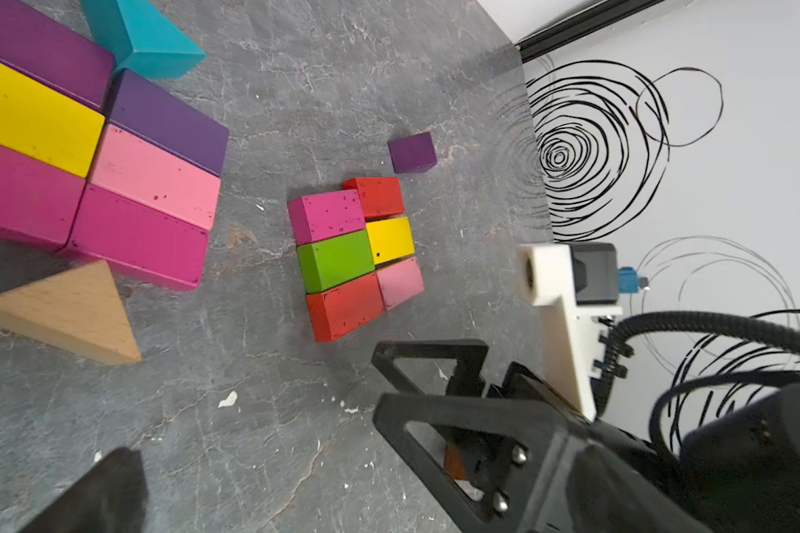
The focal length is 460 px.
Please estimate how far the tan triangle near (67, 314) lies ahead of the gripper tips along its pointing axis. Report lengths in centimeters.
6.7 cm.
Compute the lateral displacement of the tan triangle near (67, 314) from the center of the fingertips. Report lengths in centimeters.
Left: 10.2 cm.
